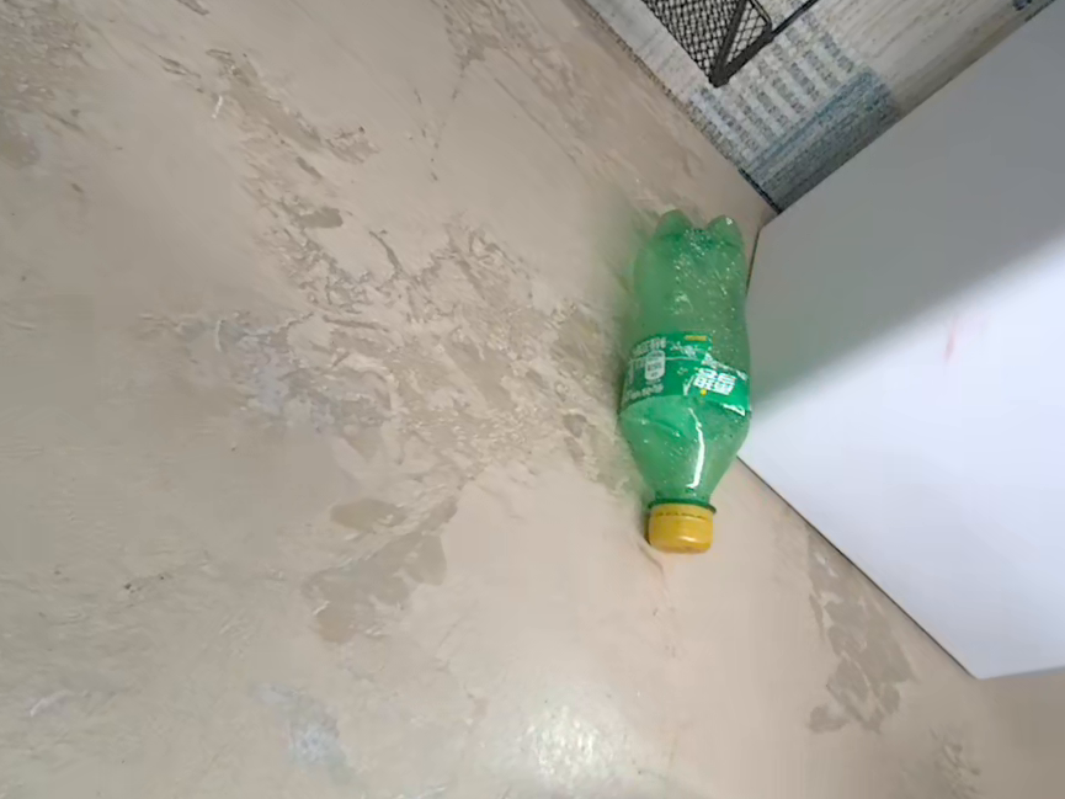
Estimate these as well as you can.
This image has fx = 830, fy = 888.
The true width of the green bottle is 5.9 centimetres.
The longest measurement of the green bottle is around 16.0 centimetres.
